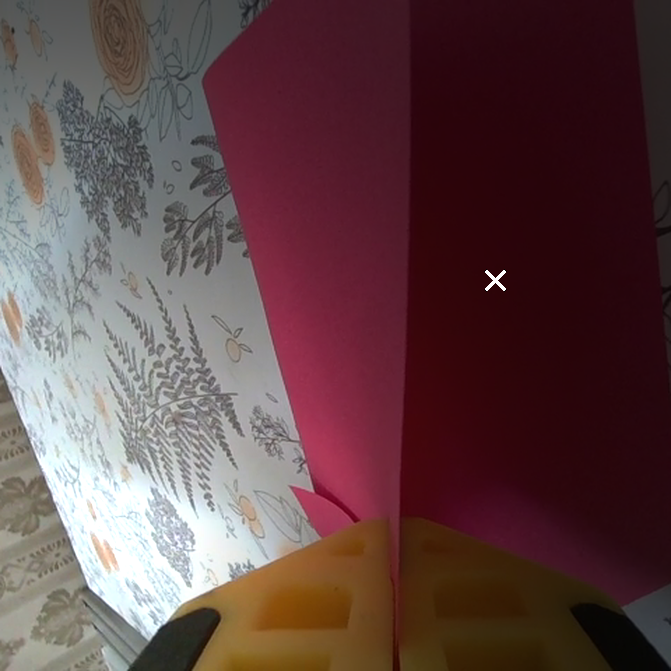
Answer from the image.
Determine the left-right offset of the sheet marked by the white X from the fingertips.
right: 1.7 cm
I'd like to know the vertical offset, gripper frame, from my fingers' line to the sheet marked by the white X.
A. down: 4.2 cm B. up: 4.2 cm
B. up: 4.2 cm
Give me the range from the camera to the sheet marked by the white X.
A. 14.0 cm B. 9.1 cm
B. 9.1 cm
